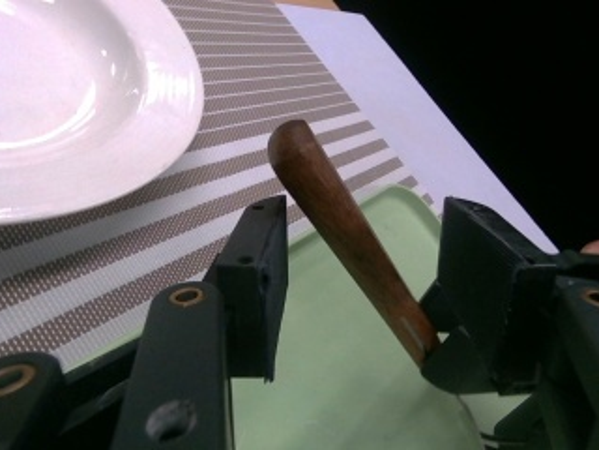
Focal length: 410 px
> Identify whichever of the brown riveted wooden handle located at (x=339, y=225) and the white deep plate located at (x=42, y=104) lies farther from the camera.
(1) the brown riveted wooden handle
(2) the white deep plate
(2)
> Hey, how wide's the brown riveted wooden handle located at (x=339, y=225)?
1.1 cm.
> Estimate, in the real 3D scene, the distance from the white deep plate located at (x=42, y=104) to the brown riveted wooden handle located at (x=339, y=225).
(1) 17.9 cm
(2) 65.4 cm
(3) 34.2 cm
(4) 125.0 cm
(1)
